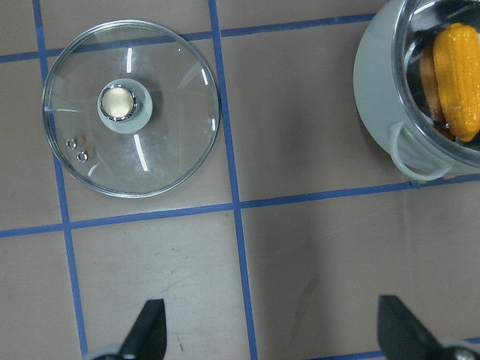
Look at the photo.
The lid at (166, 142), left or right of the fingertips, and how much in mm? Format: JSON Count right as positive. Answer: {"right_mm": -117}
Is the gripper going to be short of the lid even after moving 600mm in the direction it points? Format: JSON Answer: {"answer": false}
Seen from my wrist camera, is the lid above or below my line, and how far in mm? Format: JSON Use signs: + is up. Answer: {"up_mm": 77}
